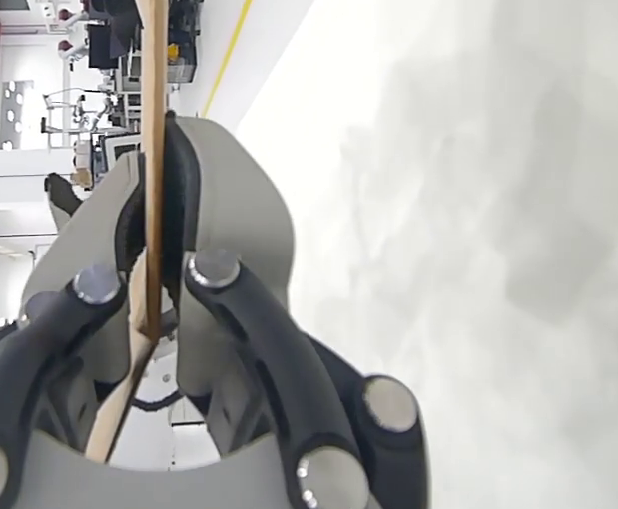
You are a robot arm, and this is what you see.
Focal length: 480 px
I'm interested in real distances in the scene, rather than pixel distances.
- Kindly provide the distance between pixel column 20, row 402 and pixel column 603, row 245.
- It's about 9.1 inches.
- Does pixel column 565, row 56 fall at a range of less than 7 inches from the camera? Write 1 for yes and 0 for no.
- 0
- Find the distance between pixel column 20, row 402 and the camera.
- Estimated at 2.5 inches.
